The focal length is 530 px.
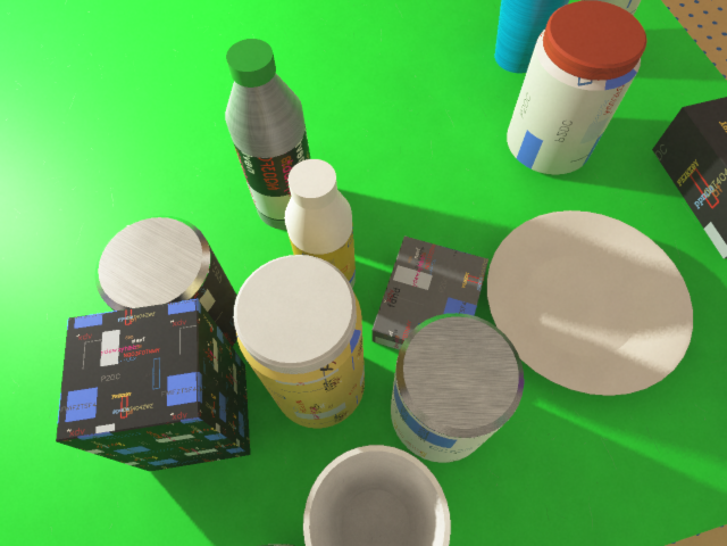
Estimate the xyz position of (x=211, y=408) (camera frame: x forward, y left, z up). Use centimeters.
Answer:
(30.3, 8.6, -7.7)

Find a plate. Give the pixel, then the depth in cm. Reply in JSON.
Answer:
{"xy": [590, 303], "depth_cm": 43.9}

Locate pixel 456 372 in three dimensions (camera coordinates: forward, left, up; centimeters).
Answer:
(30.6, -5.3, -5.7)

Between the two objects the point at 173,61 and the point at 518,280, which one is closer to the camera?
the point at 518,280

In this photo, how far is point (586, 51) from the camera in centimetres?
39.4

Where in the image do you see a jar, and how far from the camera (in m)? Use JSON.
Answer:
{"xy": [575, 84], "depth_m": 0.405}

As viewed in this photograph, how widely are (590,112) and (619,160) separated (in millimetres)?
109

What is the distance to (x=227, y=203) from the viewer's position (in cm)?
49.4

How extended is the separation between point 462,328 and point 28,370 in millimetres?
345

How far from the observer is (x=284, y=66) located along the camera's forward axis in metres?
0.57

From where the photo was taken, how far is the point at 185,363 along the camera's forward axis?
0.952 ft

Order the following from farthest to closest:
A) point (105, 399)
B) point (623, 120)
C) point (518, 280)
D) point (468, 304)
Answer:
point (623, 120), point (518, 280), point (468, 304), point (105, 399)

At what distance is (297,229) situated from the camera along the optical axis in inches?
14.08

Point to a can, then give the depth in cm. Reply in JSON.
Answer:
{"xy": [454, 386], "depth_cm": 30.3}

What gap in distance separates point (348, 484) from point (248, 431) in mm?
98

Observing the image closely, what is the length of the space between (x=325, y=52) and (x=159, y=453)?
0.44 metres

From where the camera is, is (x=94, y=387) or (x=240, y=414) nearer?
(x=94, y=387)

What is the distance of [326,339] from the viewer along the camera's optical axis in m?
0.27

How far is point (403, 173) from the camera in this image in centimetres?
50.6

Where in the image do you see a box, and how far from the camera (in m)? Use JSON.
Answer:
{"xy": [426, 289], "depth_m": 0.420}

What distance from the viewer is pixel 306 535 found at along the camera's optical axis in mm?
274
